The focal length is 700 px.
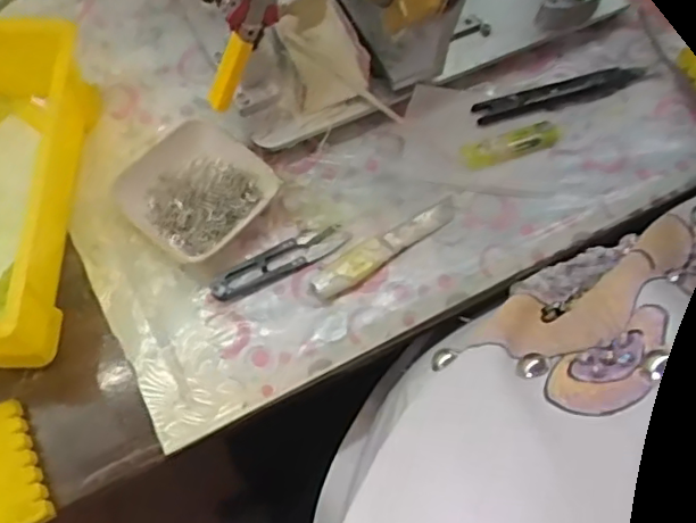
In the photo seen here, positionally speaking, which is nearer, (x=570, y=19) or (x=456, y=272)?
(x=456, y=272)

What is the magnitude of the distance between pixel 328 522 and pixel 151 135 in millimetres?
321

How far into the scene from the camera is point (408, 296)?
1.621 ft

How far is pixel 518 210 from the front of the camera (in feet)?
1.711

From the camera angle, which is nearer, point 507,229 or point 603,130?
point 507,229

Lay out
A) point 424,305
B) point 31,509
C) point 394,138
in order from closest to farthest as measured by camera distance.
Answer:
point 31,509 → point 424,305 → point 394,138

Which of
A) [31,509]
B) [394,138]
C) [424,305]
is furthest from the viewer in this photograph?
[394,138]

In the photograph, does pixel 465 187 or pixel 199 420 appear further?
pixel 465 187

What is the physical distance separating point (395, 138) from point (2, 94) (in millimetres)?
295

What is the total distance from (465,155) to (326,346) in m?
0.187

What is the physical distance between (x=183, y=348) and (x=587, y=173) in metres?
0.331

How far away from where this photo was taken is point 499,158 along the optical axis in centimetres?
54.8

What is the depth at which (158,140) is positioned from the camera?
54.7cm

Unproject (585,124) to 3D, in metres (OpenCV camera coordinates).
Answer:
(0.193, -0.111, 0.569)

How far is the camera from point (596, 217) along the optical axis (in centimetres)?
52.7

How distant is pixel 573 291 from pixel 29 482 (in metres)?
0.337

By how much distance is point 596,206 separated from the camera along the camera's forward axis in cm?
53.0

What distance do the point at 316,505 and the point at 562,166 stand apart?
31.8cm

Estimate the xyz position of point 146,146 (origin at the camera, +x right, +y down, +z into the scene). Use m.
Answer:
(-0.158, -0.090, 0.547)

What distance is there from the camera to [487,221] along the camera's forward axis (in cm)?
51.9

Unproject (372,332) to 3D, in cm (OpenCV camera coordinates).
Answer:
(1.7, 4.9, 48.1)

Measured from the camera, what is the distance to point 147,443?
449 mm

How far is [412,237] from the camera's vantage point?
1.683ft
